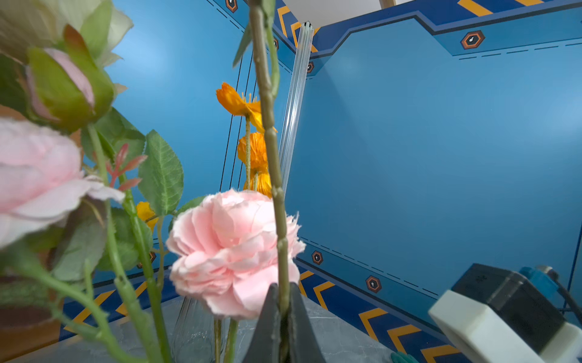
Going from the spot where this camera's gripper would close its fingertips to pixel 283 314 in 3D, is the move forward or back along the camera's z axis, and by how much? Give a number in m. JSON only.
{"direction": "back", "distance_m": 0.018}

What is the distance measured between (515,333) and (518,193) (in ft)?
1.825

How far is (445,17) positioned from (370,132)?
340 millimetres

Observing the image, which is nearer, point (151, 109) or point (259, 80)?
point (259, 80)

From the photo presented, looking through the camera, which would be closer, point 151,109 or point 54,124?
point 54,124

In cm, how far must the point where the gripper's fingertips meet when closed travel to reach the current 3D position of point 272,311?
2.1

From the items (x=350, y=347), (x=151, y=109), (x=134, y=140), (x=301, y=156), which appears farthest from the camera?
(x=301, y=156)

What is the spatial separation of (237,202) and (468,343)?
0.138 m

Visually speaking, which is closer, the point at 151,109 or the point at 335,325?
the point at 151,109

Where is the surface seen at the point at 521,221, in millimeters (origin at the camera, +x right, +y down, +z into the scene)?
(535, 92, 456)

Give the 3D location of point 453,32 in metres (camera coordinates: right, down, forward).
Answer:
(0.465, -0.371, 0.555)

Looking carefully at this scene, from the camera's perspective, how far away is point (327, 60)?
0.781 metres

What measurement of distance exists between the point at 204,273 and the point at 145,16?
21.85 inches

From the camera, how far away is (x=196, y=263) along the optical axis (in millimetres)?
94

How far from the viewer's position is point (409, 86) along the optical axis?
610 mm

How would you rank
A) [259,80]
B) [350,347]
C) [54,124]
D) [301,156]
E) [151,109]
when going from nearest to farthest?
[259,80]
[54,124]
[151,109]
[350,347]
[301,156]

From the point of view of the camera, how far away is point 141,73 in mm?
442

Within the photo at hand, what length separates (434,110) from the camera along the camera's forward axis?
56.8 centimetres

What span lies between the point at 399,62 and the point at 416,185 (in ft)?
1.178

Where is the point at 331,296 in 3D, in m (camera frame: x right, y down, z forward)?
(0.167, 0.384, 0.703)

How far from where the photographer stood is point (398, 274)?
1.936 feet

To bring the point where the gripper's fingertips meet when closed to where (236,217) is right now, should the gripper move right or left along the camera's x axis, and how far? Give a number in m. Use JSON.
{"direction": "left", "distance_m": 0.023}

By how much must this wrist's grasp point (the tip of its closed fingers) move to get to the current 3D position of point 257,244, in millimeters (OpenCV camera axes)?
(-12, -21, 3)

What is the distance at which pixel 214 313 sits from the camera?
0.093 meters

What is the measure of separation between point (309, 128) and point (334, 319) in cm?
61.6

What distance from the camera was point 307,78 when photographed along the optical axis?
2.720 feet

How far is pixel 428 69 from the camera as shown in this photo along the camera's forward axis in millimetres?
584
